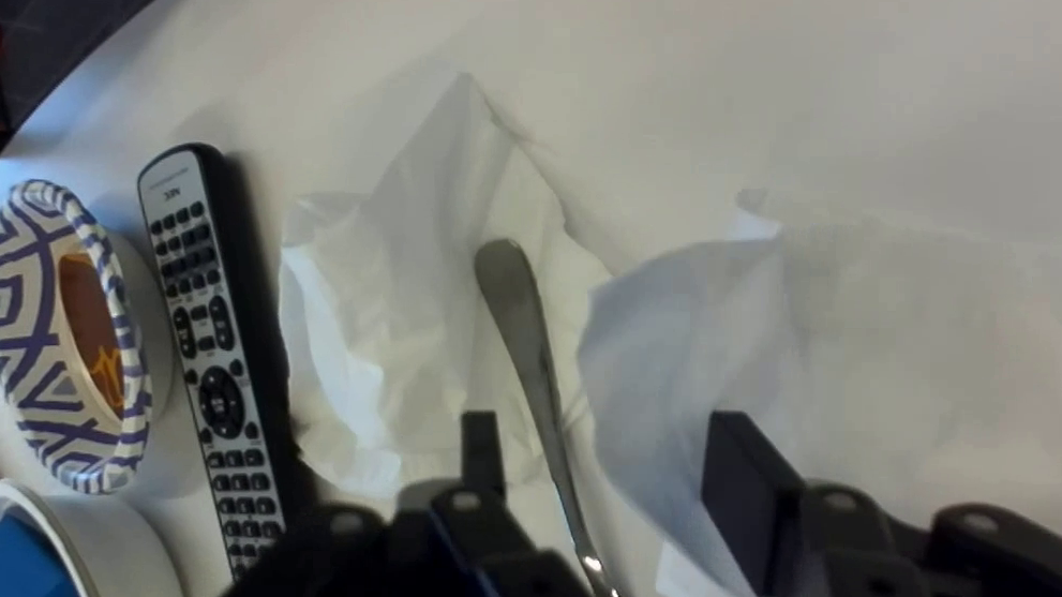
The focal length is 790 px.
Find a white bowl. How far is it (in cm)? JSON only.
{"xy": [104, 540], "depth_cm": 37.1}
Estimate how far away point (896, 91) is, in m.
0.169
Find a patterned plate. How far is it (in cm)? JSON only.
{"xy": [86, 442], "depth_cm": 39.6}
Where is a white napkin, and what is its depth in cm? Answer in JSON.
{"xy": [400, 363], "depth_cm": 21.7}
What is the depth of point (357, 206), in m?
0.199
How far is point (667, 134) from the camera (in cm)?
20.1
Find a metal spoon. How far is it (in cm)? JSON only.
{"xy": [505, 275], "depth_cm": 23.5}
